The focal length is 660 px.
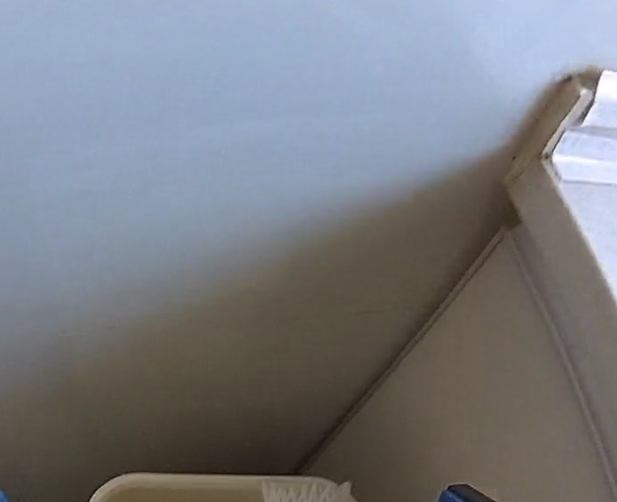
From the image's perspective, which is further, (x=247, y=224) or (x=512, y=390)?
(x=512, y=390)

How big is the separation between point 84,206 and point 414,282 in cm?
24.4

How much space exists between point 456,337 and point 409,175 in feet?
0.581

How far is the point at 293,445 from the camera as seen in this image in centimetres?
70.9

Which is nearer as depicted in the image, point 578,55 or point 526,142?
point 578,55

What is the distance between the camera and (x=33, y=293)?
13.89 inches

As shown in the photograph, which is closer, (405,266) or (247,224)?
(247,224)

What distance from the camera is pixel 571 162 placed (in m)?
0.350

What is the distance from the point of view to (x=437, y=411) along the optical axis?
1.681 ft

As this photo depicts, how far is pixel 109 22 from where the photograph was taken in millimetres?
229

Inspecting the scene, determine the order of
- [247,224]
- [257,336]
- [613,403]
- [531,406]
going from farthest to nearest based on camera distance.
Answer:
[257,336] → [531,406] → [247,224] → [613,403]

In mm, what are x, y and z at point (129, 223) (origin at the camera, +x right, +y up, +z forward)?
(-92, 15, 329)

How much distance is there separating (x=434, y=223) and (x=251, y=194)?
0.129 meters

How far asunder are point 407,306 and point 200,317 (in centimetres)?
16.1

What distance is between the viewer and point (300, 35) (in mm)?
261

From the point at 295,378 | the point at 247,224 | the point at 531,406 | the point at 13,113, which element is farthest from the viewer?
the point at 295,378

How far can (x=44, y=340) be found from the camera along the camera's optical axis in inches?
15.69

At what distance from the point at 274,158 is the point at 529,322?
20.1cm

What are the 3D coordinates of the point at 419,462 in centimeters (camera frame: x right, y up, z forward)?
(10.0, -18.1, 54.1)

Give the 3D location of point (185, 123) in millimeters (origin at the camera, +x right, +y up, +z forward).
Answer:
(-54, 58, 283)

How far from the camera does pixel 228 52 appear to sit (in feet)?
0.848

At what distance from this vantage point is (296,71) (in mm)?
277

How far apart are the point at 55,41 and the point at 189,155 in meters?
0.091
